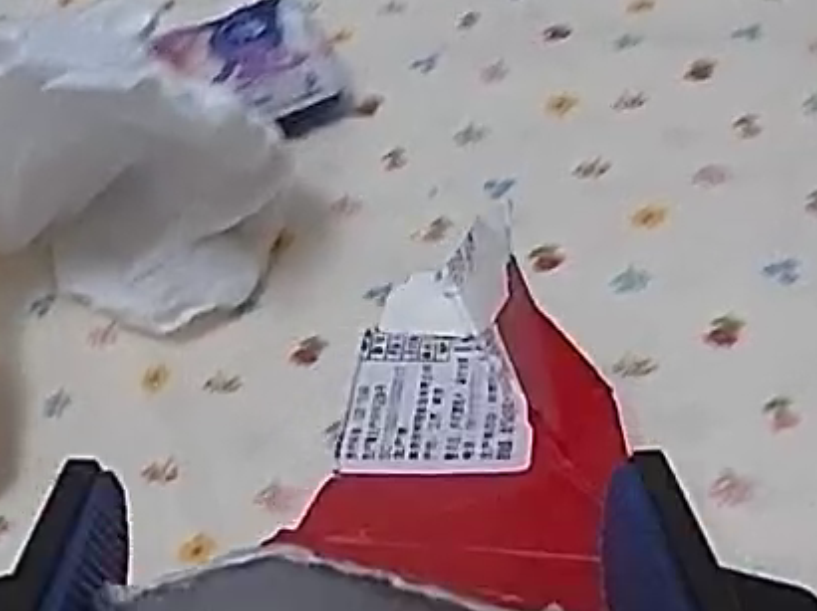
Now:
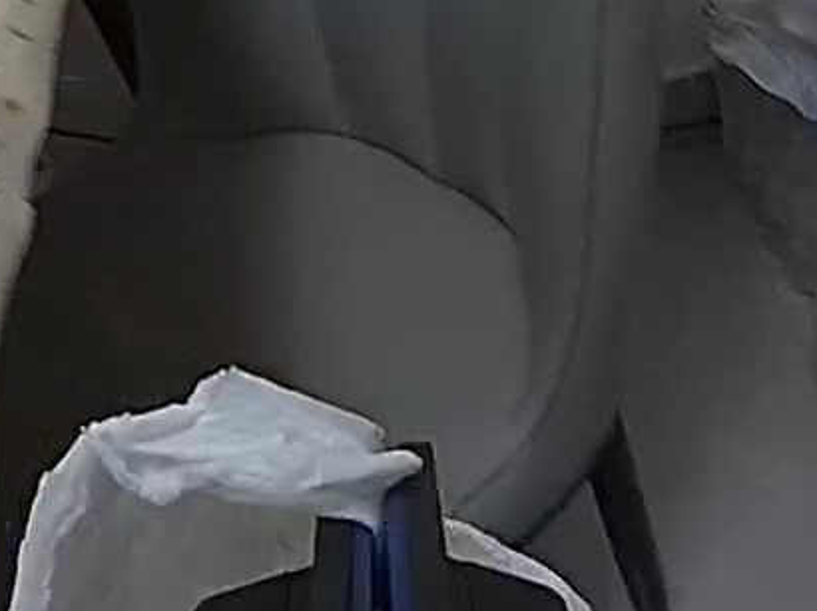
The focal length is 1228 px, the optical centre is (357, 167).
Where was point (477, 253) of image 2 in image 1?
out of view
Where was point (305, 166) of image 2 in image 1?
out of view
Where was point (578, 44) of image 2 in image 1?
out of view
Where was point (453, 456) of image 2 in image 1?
out of view
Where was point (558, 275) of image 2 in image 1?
out of view
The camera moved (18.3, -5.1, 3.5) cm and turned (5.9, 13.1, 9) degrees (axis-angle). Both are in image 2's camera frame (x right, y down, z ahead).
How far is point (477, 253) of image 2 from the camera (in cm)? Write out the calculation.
In image 1: out of view, so can't triangulate
Depth by eye ≈ 70.4 cm
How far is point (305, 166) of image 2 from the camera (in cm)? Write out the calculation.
In image 1: out of view, so can't triangulate
Depth by eye ≈ 80.7 cm
